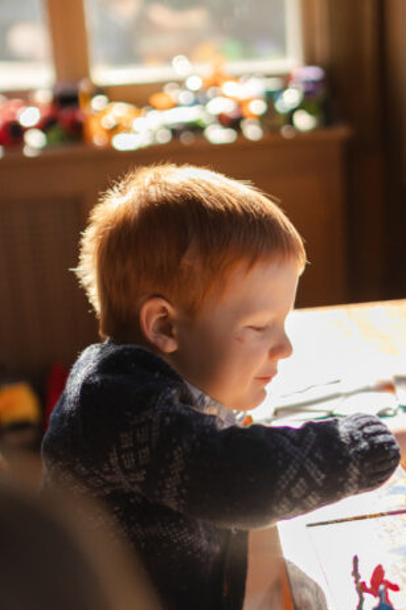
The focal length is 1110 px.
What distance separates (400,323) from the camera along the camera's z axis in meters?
1.68

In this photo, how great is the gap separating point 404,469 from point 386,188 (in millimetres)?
2044

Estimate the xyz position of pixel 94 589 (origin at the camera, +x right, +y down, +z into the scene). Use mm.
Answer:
(-39, 101, 392)

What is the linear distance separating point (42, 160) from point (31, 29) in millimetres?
419

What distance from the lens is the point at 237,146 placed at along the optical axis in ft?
9.34

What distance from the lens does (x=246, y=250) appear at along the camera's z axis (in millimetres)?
1115

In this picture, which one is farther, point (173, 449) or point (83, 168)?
point (83, 168)

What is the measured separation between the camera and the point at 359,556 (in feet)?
3.32

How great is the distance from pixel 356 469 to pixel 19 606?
653 mm

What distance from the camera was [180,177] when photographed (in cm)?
117

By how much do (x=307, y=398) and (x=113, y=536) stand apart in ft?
1.38

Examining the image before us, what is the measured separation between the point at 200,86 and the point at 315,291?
0.61 meters

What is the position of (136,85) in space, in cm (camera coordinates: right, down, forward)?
(-17, -57, 303)

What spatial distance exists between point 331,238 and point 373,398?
162cm

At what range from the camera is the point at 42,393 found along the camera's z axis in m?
2.96

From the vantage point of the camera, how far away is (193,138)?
2837mm

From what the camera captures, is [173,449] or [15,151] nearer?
[173,449]

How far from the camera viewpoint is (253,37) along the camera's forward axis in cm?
310

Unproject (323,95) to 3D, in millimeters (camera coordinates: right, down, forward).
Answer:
(311, -531, 2925)

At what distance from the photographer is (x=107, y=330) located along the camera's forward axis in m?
1.19
